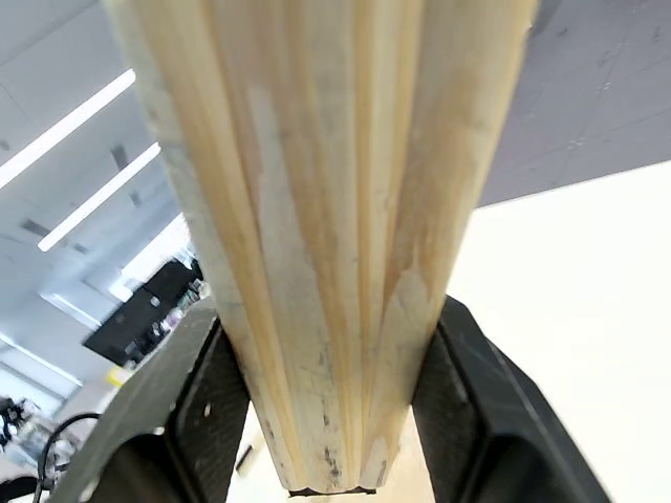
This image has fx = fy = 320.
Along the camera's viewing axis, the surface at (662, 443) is 17.9 cm out.
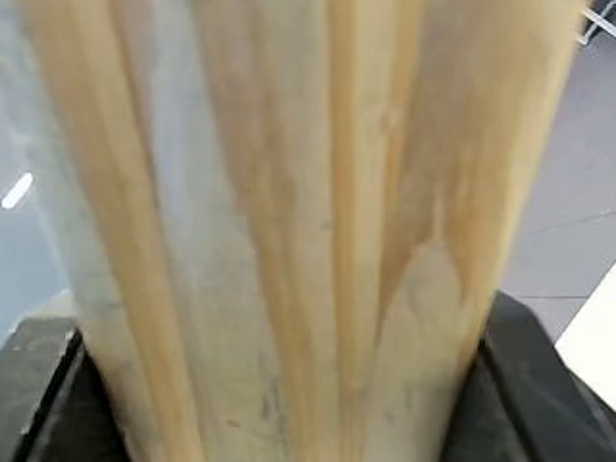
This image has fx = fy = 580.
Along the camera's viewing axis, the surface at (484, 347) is 6.8 cm out.
